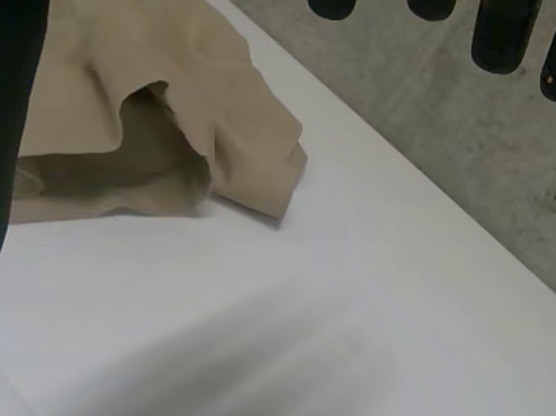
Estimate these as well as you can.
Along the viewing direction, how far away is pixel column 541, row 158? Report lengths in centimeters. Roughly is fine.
64
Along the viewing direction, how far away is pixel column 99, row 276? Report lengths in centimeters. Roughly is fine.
32
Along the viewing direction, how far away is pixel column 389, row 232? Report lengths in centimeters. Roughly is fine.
54
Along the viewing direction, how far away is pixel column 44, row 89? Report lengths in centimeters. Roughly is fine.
34
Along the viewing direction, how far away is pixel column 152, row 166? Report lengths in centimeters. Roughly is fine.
39
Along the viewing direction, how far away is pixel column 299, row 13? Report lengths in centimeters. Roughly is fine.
77
